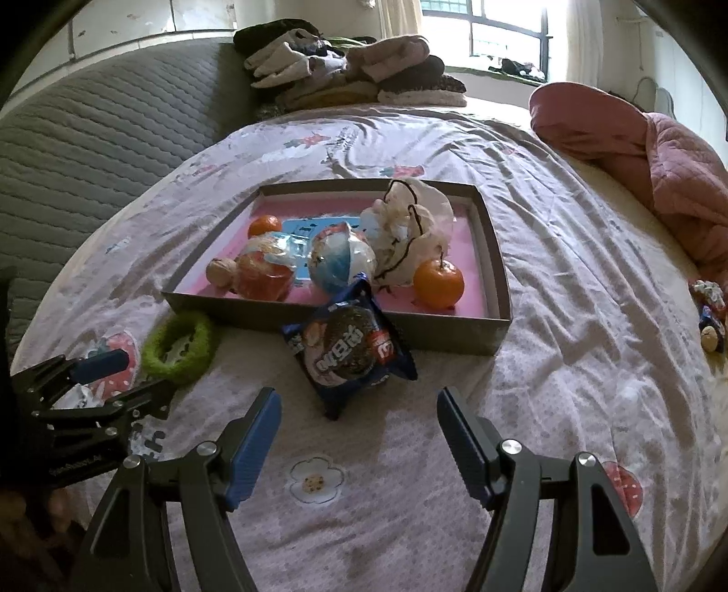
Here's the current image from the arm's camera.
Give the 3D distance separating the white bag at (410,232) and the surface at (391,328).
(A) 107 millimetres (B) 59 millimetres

A

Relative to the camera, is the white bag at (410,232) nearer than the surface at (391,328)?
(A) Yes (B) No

B

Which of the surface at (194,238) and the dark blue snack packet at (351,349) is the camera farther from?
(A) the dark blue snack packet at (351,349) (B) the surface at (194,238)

B

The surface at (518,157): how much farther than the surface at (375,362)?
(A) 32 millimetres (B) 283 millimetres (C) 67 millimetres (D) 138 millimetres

B

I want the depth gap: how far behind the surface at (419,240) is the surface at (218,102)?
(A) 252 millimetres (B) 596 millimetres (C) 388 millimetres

B

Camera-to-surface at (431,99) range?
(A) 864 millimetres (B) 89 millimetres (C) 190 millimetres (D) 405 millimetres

A

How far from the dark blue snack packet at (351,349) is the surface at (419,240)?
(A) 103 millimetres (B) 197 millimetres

A

